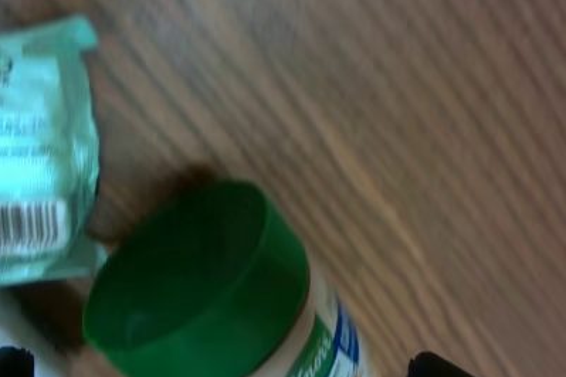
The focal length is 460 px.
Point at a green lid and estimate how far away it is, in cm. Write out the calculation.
Pixel: (199, 294)
Endpoints: (124, 373), (279, 214)
Size in the image = √((279 − 124)² + (373 − 214)²) = 222 px
Actual size ≈ 6.1 cm
Depth = focal length × actual size / size in the image = 460 × 6.1 / 222 = 12.6 cm
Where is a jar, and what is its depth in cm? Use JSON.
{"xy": [217, 321], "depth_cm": 11.3}
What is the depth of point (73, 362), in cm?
17.9
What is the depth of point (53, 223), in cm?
14.0
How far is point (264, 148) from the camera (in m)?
0.169
